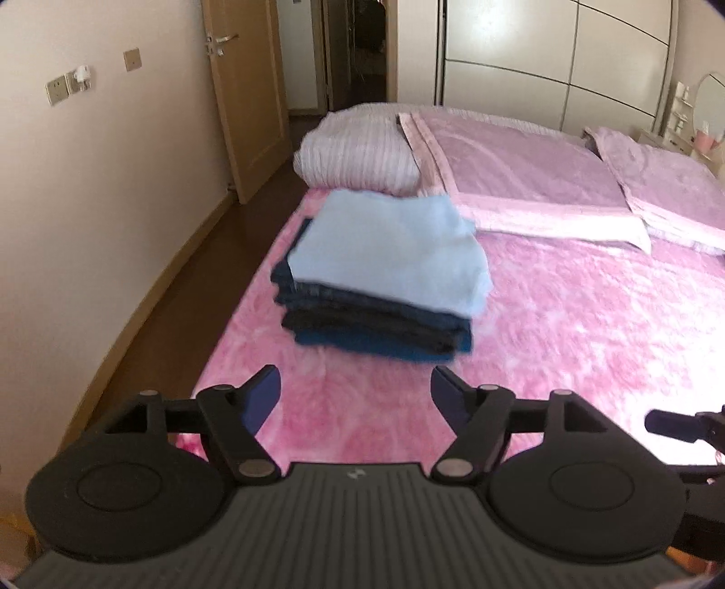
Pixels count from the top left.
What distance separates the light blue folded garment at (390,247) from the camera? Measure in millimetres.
~477 millimetres
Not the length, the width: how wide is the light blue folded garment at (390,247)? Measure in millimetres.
~272 millimetres
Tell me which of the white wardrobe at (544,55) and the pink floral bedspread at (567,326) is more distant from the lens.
the white wardrobe
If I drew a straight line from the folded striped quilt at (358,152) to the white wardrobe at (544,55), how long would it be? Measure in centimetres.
~187.6 centimetres
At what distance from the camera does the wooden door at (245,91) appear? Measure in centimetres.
~169.3 centimetres
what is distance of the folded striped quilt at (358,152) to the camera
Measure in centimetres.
~86.0 centimetres
